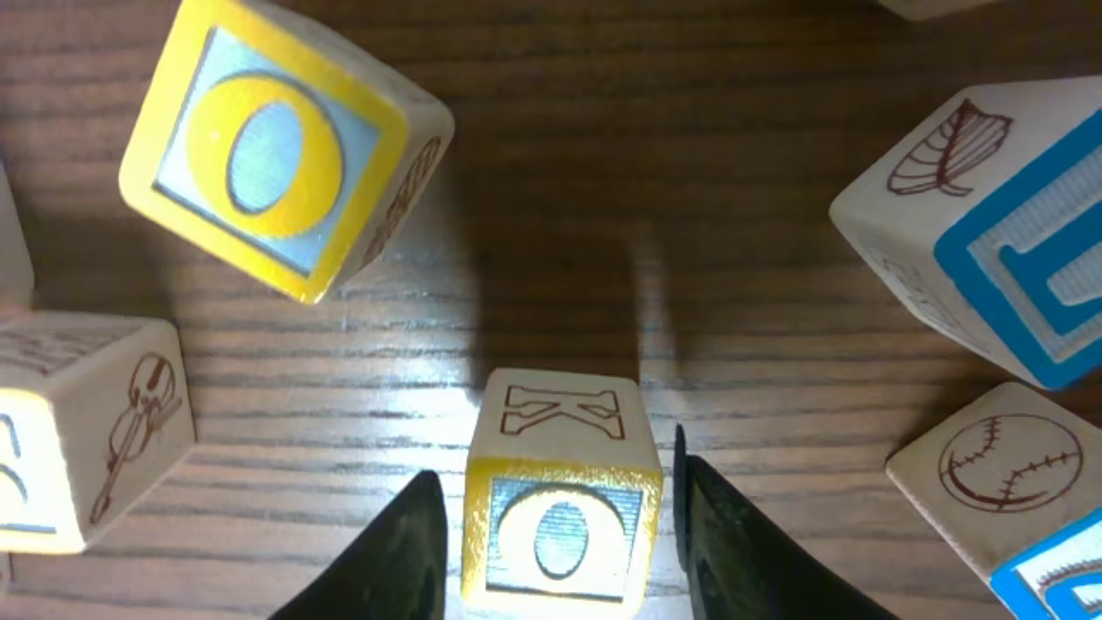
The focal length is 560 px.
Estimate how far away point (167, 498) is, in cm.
12.3
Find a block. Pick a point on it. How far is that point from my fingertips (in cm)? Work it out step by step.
Where the fingertips would meet: at (544, 512), depth ≈ 9.5 cm
Block: at (97, 429), depth ≈ 9.1 cm
Ahead = object depth - fingertip depth = 9.1 - 9.5 = -0.4 cm
Right of the fingertips ≈ -7.4 cm
Down from the fingertips ≈ -1.5 cm
Total distance = sqrt(ahead^2 + right^2 + down^2) = sqrt((-0.4)^2 + (-7.4)^2 + (-1.5)^2) = 7.6 cm
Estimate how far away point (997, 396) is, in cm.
10.6
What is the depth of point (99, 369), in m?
0.092
